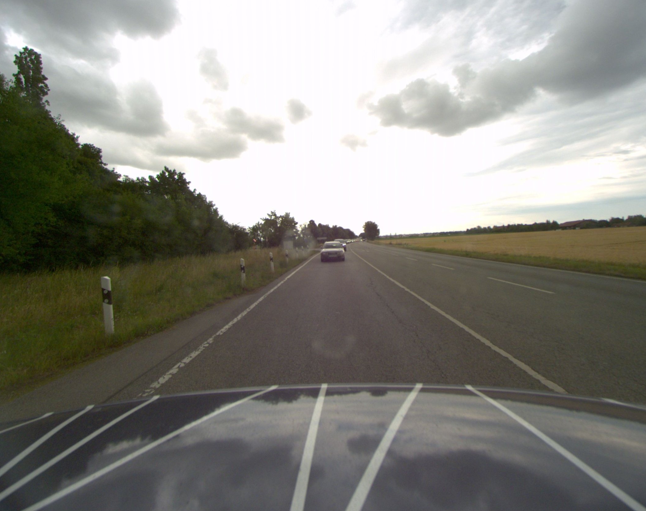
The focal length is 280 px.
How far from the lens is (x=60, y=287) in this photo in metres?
9.97

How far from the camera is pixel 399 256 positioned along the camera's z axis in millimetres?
24159

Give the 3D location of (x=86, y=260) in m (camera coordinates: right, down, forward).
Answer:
(-13.05, 0.27, 15.62)

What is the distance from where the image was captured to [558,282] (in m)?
9.53

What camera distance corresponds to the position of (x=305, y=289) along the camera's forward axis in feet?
32.4

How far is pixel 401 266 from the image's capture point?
15.9 metres

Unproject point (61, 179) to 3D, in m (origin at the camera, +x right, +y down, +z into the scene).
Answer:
(-10.90, -3.19, 11.68)

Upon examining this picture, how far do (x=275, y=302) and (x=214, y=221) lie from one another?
2577cm

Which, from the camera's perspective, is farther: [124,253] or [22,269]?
[124,253]

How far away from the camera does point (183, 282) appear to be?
10936 millimetres

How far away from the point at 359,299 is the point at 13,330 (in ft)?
24.1

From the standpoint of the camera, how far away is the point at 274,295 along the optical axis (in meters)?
8.98

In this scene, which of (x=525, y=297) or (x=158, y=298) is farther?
(x=158, y=298)

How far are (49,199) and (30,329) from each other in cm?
723

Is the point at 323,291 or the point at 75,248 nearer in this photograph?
the point at 323,291

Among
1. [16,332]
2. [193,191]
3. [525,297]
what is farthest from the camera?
[193,191]

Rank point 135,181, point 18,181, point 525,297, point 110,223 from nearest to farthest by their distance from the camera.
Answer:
1. point 525,297
2. point 18,181
3. point 110,223
4. point 135,181

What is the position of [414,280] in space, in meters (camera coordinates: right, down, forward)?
(3.54, 0.95, 10.86)

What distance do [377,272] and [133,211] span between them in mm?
16194

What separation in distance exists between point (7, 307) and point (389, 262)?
17264 mm

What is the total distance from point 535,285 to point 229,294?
9.76 m

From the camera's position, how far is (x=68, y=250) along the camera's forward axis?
15879mm

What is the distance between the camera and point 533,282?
9830 mm
